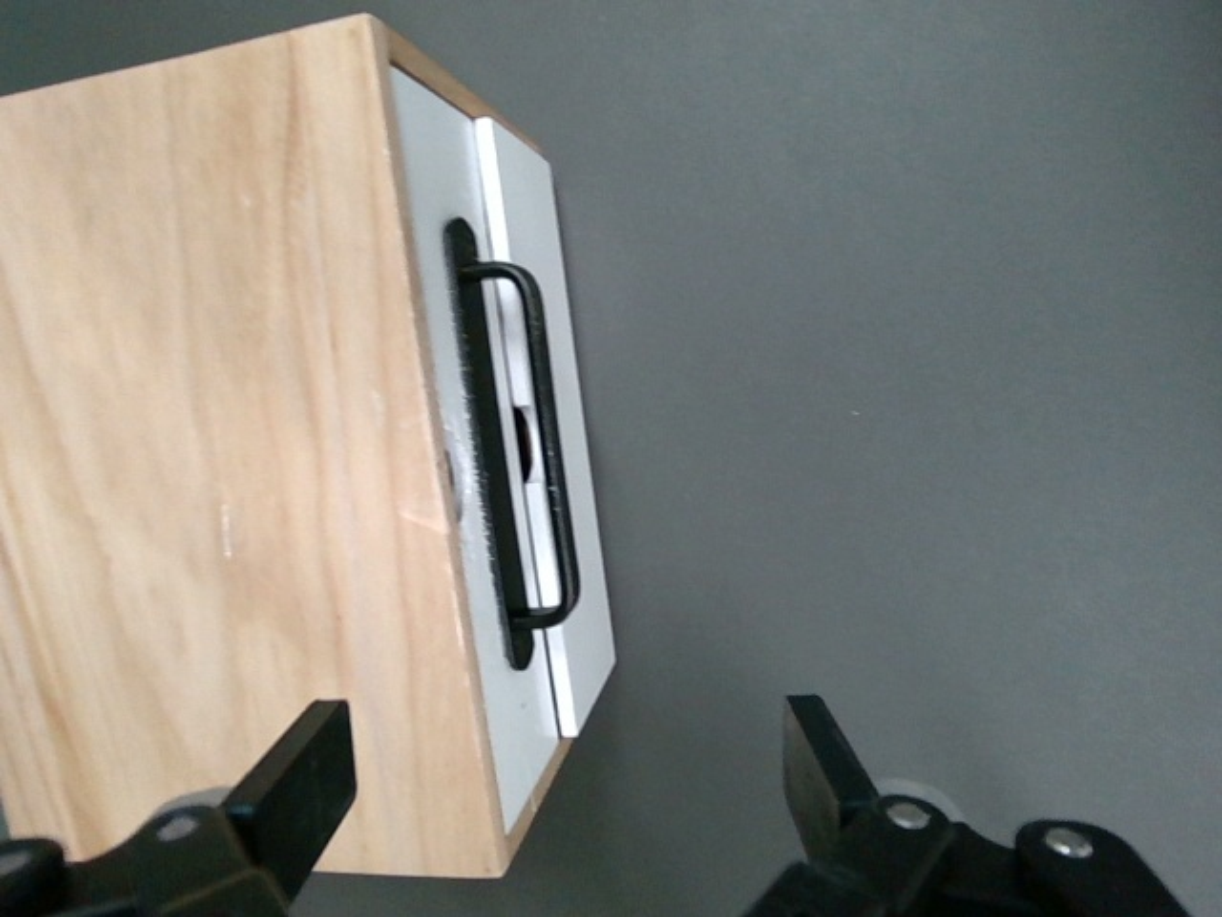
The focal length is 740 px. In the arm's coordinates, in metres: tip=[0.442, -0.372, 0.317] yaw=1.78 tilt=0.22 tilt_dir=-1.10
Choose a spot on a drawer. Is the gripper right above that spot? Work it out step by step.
Drawer: at (260, 501)
Spot straight below the gripper: (706, 490)
Offset right in the picture ≈ -0.163 m
Offset up in the picture ≈ 0.031 m
Picture right, in the arm's axes = (cos(yaw), sin(yaw)) = (cos(1.78), sin(1.78)) = (-0.208, 0.978)
Picture up, in the arm's axes = (-sin(yaw), cos(yaw)) = (-0.978, -0.208)
Move = offset right × picture right + offset up × picture up = -0.163 × (-0.208, 0.978) + 0.031 × (-0.978, -0.208) = (0.004, -0.166) m
Target = tip + move = (0.442, -0.372) + (0.004, -0.166) = (0.446, -0.538) m
Length of the move = √(0.004² + (-0.166)²) = 0.166 m
Lined up (within 0.02 m)? 0.166 ≥ 0.02, so no
